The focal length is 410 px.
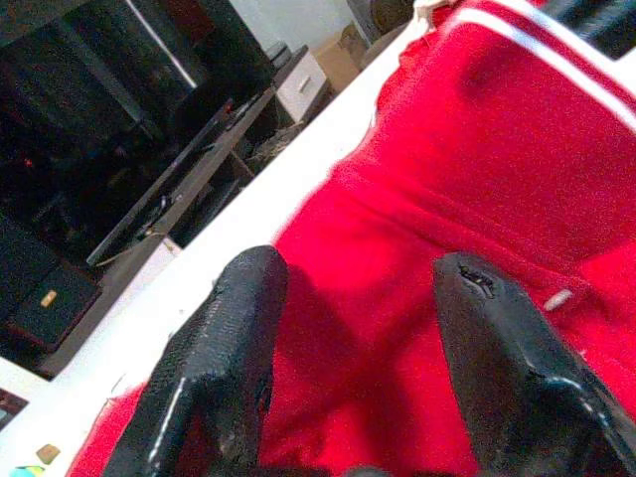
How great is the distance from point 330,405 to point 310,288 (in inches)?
1.38

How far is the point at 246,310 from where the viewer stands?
2.78 inches

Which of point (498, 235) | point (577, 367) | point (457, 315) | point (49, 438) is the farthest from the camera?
point (49, 438)

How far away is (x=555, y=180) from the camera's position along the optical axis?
98 mm

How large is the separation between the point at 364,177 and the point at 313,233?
0.020m

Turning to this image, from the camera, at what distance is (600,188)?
0.323 feet

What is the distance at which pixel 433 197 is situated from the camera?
10.3cm

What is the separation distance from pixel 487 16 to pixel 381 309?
7.5 cm

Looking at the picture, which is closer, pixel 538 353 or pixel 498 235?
pixel 538 353

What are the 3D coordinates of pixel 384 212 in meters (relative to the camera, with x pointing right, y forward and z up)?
(0.016, 0.106, 0.007)

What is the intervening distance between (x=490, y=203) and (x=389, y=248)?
0.028m

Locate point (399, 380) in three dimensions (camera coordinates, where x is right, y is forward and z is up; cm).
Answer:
(2.3, 11.8, -4.1)

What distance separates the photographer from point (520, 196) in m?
0.101

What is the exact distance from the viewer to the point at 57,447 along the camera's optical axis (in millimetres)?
486

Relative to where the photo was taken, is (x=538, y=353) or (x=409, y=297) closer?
(x=538, y=353)

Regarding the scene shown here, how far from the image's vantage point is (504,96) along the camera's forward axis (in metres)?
0.093

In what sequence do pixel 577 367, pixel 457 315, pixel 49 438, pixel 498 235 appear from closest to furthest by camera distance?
pixel 577 367, pixel 457 315, pixel 498 235, pixel 49 438

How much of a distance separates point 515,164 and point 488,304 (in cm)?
4.3

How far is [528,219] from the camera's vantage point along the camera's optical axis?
103mm

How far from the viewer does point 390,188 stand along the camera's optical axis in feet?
0.342

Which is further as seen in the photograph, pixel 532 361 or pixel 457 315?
pixel 457 315

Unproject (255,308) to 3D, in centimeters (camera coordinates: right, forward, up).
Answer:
(-1.2, 7.2, -1.2)

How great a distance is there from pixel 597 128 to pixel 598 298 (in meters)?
0.049
